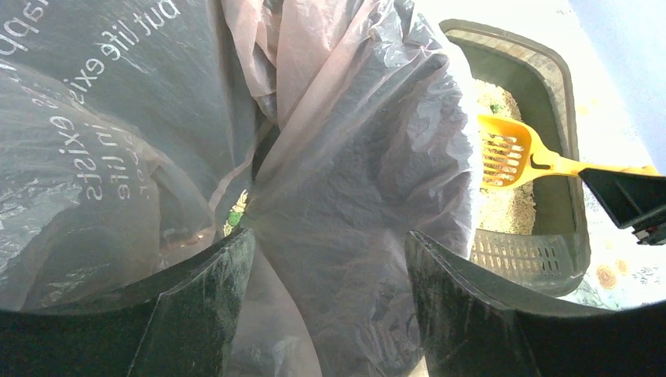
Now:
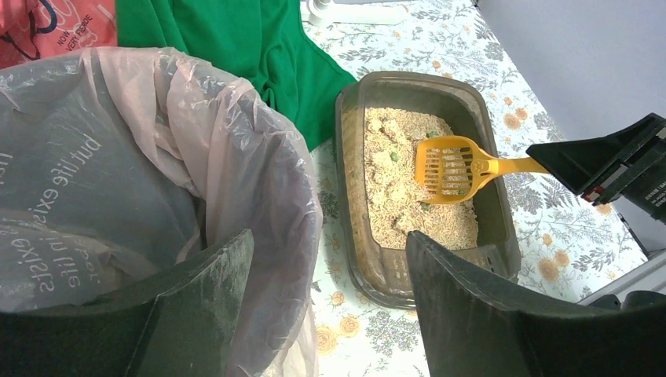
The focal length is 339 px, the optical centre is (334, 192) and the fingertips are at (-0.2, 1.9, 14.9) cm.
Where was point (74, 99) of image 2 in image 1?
out of view
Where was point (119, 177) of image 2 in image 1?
[189, 66]
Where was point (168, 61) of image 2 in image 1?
out of view
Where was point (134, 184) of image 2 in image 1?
[205, 80]
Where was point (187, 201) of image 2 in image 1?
[250, 119]
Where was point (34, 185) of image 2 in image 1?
[76, 47]
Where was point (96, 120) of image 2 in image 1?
out of view
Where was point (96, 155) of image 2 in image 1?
[169, 25]
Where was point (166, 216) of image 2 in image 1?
[223, 131]
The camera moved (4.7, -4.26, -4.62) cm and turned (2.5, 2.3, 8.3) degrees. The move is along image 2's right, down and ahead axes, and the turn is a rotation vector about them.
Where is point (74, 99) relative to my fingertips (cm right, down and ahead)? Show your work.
Match in image 1: out of view, so can't triangulate
Depth by eye ~ 20.6 cm
Right of the camera ~ -16.1 cm
Down from the camera ~ -5.7 cm
From the fingertips = (right, down, depth) - fingertips = (-16.1, -5.7, 20.6) - (-0.2, 1.9, 14.9) = (-15.9, -7.6, 5.7) cm
Would closing now pinch that exact spot? no
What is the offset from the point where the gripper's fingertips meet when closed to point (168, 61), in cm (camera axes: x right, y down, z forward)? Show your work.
Match in image 1: out of view, so can't triangulate
Depth by eye ~ 22.8 cm
Right of the camera ~ -11.3 cm
Down from the camera ~ -8.9 cm
From the fingertips = (right, down, depth) - fingertips = (-11.3, -8.9, 22.8) - (-0.2, 1.9, 14.9) = (-11.1, -10.8, 7.9) cm
Would closing now pinch that exact spot? no
